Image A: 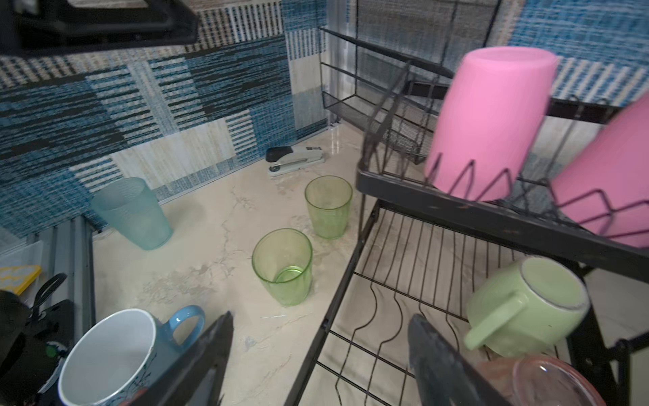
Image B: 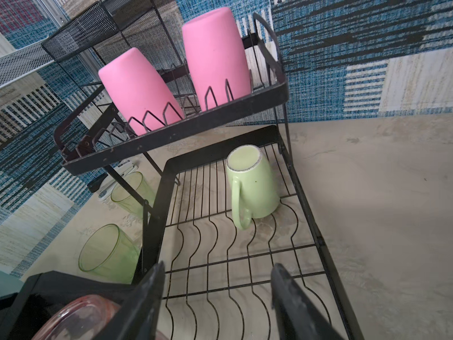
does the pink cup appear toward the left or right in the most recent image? left
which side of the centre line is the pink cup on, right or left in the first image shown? right
